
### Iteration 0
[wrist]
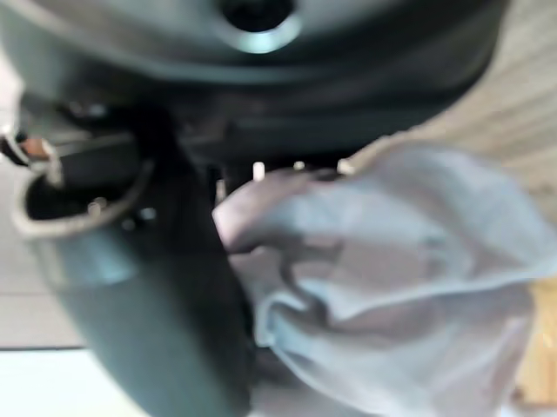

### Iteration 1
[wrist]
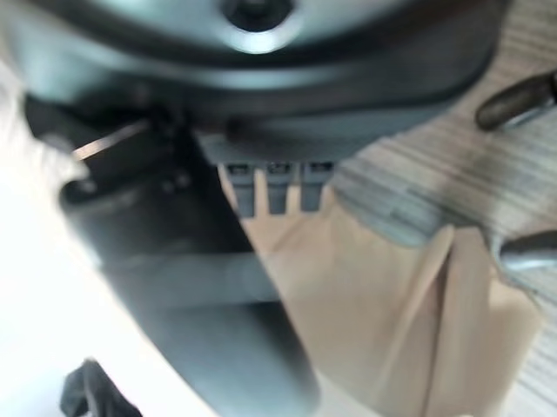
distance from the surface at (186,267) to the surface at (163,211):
16 mm
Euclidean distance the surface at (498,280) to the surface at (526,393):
383 mm
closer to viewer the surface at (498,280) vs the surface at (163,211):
The surface at (163,211)
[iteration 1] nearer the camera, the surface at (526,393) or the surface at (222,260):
The surface at (222,260)
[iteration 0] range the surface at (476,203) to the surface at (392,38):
82 mm
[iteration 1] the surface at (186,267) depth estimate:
68 mm
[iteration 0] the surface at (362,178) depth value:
90 mm
